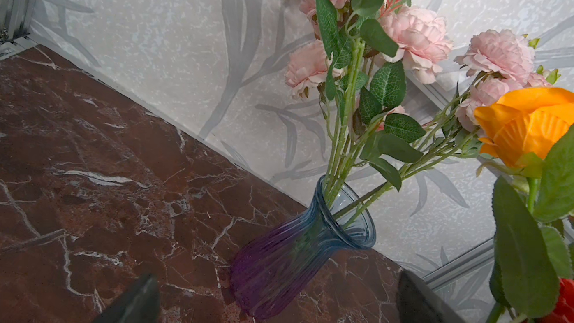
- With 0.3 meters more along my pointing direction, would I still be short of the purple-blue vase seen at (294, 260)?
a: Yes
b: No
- b
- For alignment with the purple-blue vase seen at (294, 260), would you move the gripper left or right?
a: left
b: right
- b
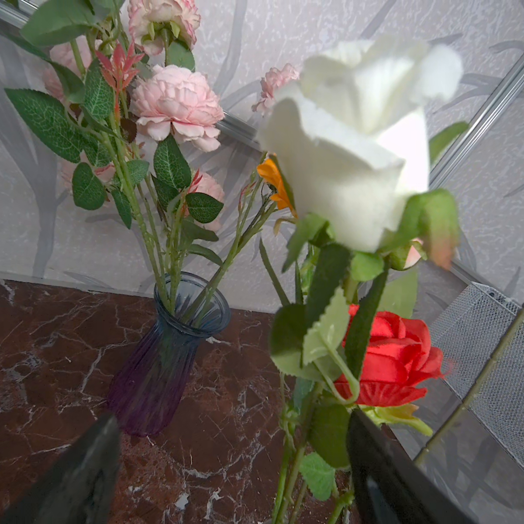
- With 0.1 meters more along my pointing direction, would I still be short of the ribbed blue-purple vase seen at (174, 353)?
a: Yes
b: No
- a
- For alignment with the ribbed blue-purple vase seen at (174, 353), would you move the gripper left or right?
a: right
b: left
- b
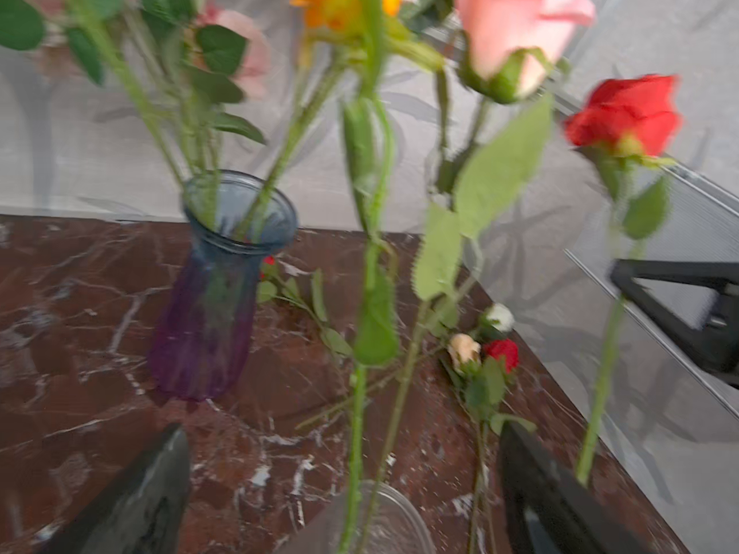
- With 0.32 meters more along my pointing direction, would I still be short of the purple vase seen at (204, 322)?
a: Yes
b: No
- b
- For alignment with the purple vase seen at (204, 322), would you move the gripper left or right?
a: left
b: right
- a
